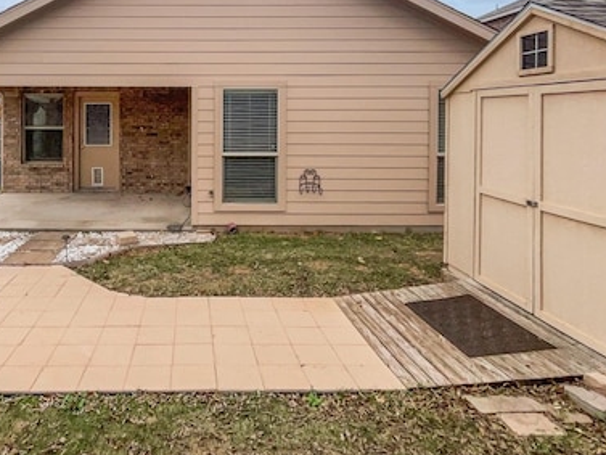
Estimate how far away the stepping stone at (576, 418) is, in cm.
321.8
